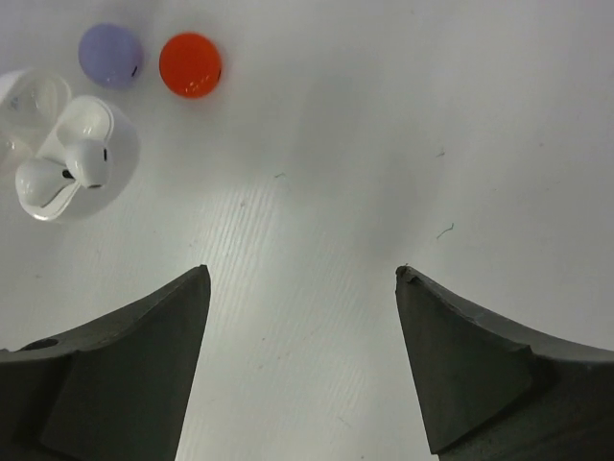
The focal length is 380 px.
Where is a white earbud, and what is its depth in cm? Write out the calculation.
Location: (41, 178)
Opposite edges: (16, 189), (110, 157)
Size in the image = √((110 − 16)² + (189 − 157)²) = 99 px
Physical size ≈ 3.1 cm
Depth = focal length × physical size ÷ size in the image = 380 × 3.1 ÷ 99 = 11.9 cm
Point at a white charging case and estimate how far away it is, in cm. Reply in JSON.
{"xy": [41, 117], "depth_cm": 12.6}
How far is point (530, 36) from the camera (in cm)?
26.8
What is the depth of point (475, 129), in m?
0.278
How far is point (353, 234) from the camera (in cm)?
29.8
